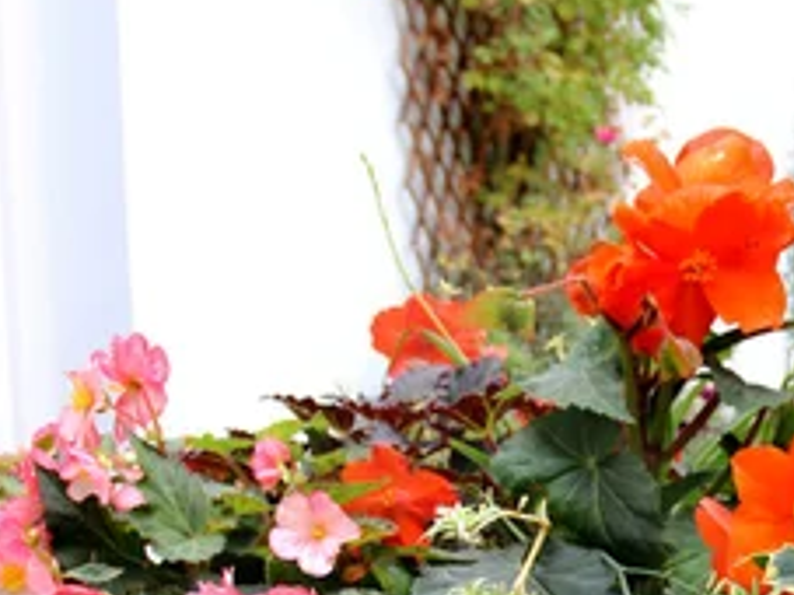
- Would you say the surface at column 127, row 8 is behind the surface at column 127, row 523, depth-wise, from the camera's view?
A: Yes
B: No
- A
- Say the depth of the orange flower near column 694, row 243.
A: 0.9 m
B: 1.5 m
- B
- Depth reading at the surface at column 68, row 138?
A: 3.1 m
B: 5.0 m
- A
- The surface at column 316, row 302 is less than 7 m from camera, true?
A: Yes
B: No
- A
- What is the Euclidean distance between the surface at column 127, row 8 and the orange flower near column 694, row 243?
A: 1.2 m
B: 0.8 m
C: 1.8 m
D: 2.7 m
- C
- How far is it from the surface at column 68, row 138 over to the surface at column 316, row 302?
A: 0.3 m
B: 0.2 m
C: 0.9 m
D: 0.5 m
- D
